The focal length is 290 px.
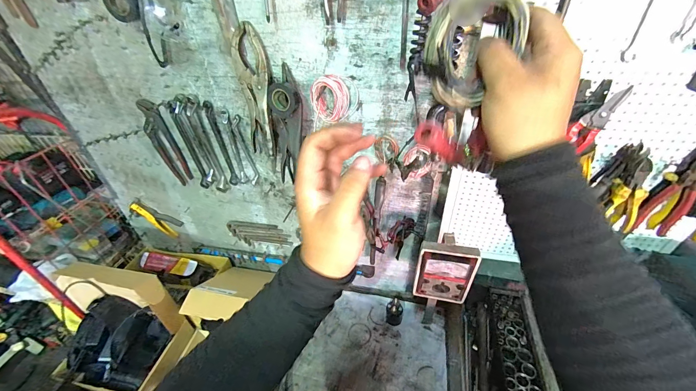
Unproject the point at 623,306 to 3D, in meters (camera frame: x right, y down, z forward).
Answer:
(0.175, 0.071, 0.187)

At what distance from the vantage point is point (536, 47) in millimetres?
208

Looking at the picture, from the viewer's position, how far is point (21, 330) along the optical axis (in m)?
1.13

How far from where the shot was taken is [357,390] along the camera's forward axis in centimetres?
78.3

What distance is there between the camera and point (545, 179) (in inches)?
7.94

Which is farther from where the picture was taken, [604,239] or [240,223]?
[240,223]

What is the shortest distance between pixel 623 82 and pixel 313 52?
0.52 meters

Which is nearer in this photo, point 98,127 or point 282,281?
point 282,281

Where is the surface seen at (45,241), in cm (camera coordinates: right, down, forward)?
(-107.9, 16.5, 104.6)

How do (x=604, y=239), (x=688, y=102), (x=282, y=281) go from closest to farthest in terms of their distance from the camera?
(x=604, y=239) → (x=282, y=281) → (x=688, y=102)

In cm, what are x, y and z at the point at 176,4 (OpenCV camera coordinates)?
(-31.6, -35.2, 54.2)

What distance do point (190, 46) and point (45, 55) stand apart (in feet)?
1.27

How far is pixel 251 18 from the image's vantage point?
53.1 centimetres

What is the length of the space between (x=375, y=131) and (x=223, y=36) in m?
0.34

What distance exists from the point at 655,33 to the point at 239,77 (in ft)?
2.24

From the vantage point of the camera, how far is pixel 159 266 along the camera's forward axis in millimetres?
1016

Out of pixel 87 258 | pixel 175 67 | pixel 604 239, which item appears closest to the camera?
pixel 604 239

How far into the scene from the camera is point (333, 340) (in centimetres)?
89.3

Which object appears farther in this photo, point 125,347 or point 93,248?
point 93,248

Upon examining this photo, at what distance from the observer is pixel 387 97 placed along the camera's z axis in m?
0.57

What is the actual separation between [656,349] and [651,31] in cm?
49.1

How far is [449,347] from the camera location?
2.820 ft

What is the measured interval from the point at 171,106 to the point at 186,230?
0.49 metres
